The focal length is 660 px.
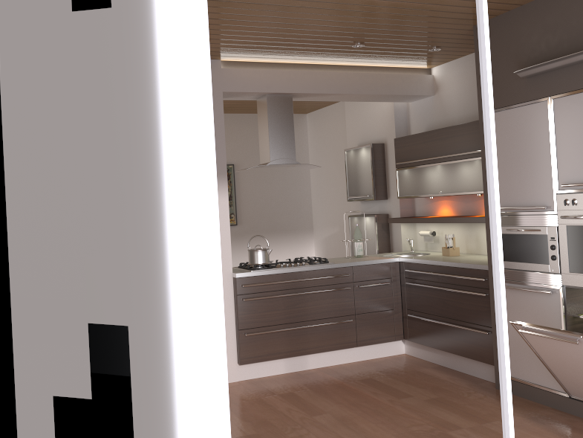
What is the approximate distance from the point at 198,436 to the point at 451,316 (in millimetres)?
3886

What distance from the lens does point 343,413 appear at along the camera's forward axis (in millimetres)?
4568

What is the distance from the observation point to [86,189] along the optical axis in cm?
176

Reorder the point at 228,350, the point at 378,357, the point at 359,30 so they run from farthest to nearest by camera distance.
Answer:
the point at 378,357, the point at 228,350, the point at 359,30

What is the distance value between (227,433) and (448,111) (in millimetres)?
4830

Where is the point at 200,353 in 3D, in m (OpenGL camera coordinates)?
(-0.26, -0.38, -1.89)

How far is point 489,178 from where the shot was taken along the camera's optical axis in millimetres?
2385

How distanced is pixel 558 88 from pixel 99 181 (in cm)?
335

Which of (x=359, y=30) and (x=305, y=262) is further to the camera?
(x=305, y=262)

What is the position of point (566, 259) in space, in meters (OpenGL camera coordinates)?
(1.75, -0.25, -4.22)

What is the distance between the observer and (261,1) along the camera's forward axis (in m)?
4.00

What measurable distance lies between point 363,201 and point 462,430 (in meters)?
3.68

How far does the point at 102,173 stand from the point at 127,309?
0.38 meters

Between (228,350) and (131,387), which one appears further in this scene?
(228,350)

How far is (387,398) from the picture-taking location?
15.9 ft

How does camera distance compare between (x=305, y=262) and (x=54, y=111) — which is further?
(x=305, y=262)

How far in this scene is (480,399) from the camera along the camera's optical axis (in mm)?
4691

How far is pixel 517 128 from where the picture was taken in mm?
4549

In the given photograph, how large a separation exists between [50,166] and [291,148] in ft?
13.8

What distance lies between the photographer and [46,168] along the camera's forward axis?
1.72 m

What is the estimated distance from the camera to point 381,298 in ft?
19.7

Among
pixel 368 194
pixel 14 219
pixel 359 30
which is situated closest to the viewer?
pixel 14 219

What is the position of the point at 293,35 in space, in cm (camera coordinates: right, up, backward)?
(2, 136, -485)
